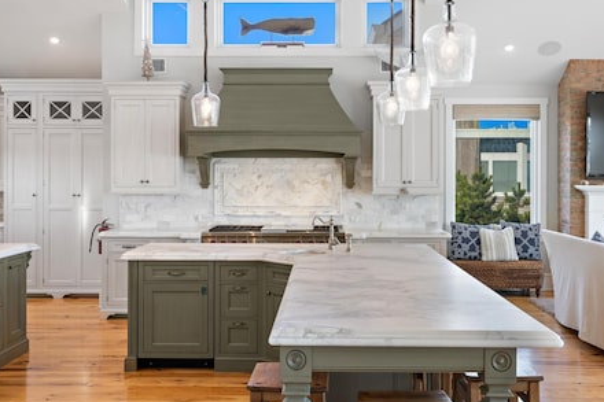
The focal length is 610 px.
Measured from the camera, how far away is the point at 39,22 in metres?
6.44

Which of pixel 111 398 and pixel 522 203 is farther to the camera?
pixel 522 203

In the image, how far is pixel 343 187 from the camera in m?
6.42

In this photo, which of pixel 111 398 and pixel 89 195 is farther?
pixel 89 195

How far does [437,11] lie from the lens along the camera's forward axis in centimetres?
617

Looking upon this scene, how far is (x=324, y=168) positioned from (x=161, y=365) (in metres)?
2.81

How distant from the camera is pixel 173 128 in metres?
6.04

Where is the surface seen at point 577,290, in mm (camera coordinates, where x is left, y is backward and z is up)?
(-2318, -5114, -750)

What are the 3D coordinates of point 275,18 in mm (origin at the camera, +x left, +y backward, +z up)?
(281, -6350, 1923)

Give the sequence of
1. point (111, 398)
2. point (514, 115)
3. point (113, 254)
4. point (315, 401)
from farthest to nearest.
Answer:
point (514, 115) > point (113, 254) > point (111, 398) > point (315, 401)

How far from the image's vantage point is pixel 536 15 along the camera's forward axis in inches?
244

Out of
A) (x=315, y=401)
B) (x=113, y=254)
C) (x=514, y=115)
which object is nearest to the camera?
(x=315, y=401)

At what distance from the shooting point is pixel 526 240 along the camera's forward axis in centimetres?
682

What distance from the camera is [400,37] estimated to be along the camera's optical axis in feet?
20.8

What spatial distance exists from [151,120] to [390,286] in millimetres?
4010

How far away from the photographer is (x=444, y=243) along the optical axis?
6.03 m

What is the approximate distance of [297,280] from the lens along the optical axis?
2.85 metres

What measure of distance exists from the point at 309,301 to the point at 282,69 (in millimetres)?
4084

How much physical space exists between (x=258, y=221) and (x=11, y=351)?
105 inches

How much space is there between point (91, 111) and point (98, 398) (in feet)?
12.9

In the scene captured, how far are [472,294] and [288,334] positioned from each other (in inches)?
36.6

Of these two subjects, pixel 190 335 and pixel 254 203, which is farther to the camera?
pixel 254 203

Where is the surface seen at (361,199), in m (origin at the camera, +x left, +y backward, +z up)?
(-0.63, -6.43, 0.02)
